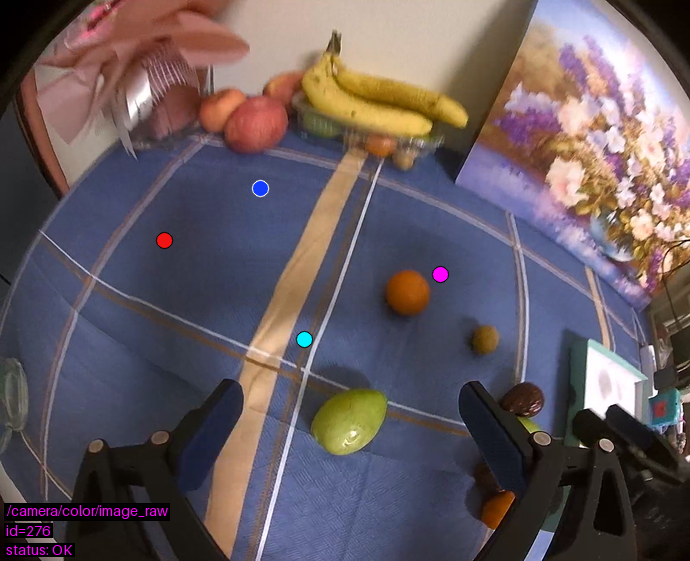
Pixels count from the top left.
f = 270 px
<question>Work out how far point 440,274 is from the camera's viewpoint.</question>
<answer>Approx. 0.24 m</answer>
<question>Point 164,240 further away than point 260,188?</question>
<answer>No</answer>
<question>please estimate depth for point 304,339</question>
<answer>Approx. 0.19 m</answer>
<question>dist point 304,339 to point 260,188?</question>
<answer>Approx. 0.16 m</answer>
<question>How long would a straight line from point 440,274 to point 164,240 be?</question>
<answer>Approx. 0.26 m</answer>
